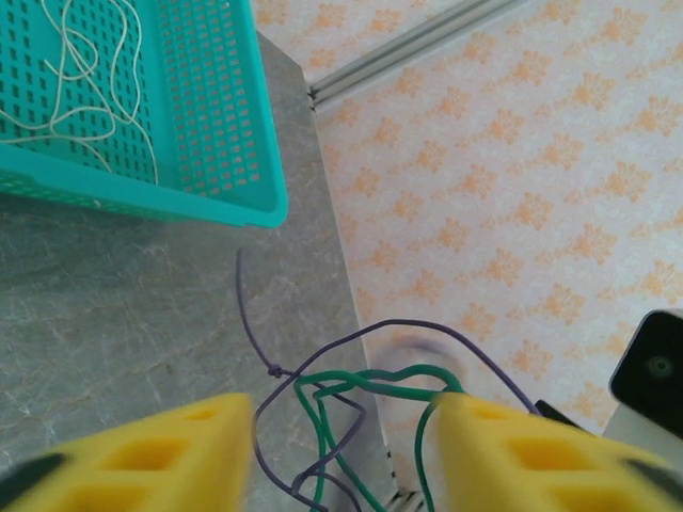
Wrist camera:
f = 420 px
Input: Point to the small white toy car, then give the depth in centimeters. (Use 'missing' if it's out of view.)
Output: missing
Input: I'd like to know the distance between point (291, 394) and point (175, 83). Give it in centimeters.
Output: Approximately 34.2 cm
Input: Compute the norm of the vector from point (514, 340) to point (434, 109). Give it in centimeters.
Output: Approximately 39.8 cm
